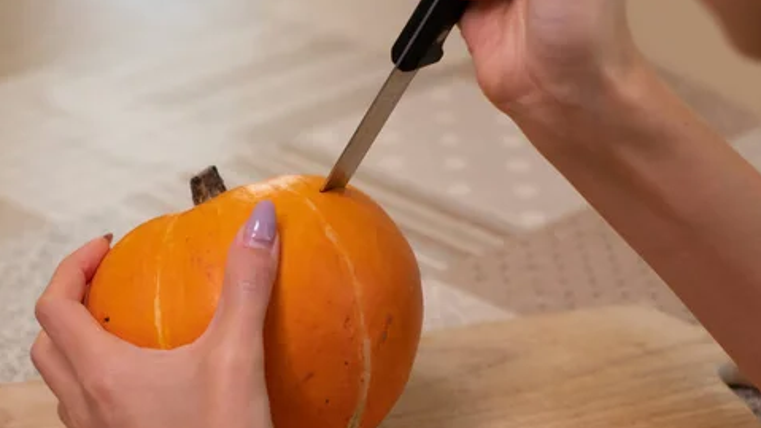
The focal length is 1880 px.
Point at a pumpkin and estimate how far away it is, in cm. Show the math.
Position in the image: (309, 303)
Edge pixels: (127, 236), (413, 357)
Apparent size = √((413 - 127)² + (357 - 236)²) = 311 px
Real size ≈ 13.9 cm
Distance = focal length × real size / apparent size = 1880 × 13.9 / 311 = 84.0 cm
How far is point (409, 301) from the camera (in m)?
0.864
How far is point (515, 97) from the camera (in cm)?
86.0
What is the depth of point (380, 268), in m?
0.854
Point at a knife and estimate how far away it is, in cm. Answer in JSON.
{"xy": [405, 67], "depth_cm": 85.6}
